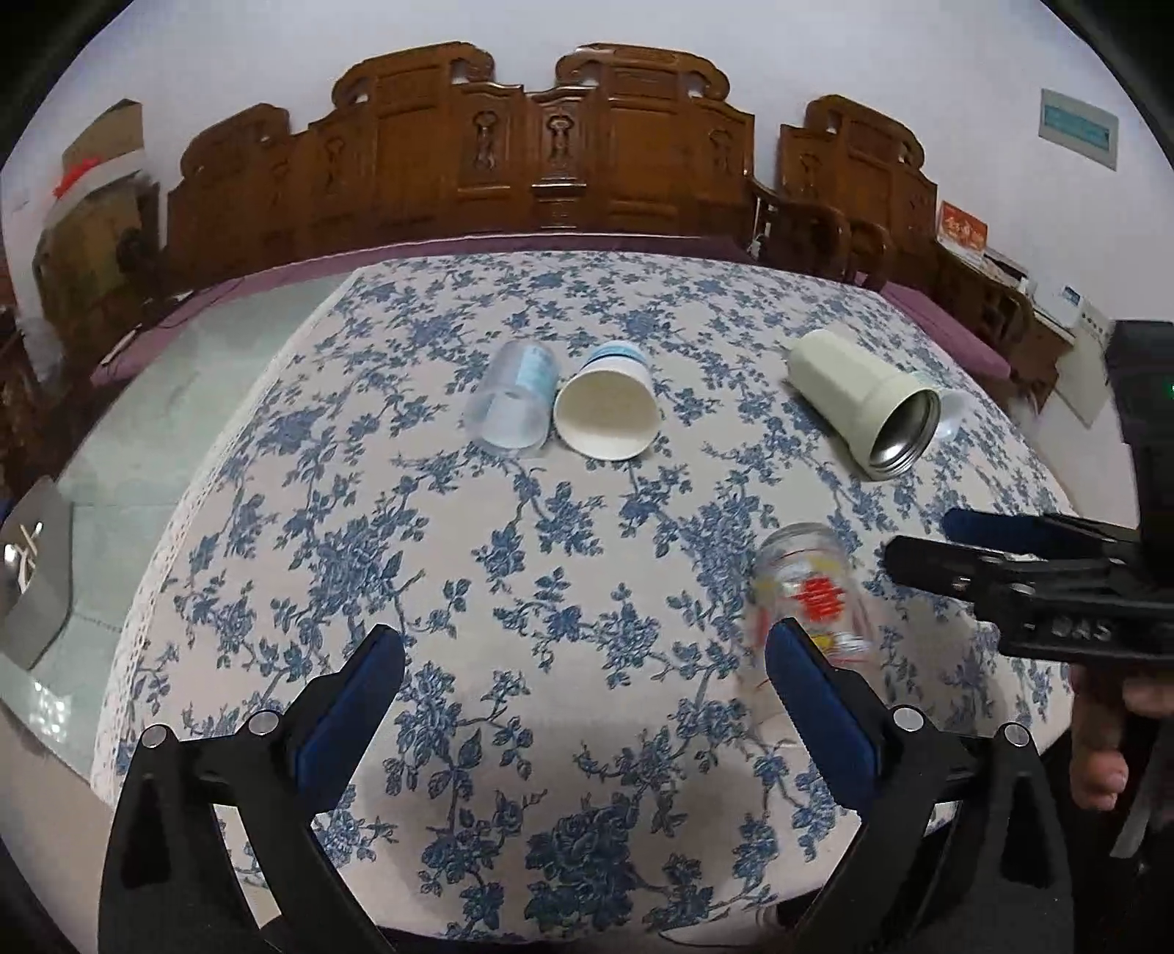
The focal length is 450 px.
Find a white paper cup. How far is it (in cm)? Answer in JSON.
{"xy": [605, 412], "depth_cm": 30.1}
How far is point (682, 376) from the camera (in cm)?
40.3
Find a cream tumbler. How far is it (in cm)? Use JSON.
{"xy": [886, 412], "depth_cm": 26.9}
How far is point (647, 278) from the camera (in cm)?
58.6
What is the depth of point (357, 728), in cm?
8.2
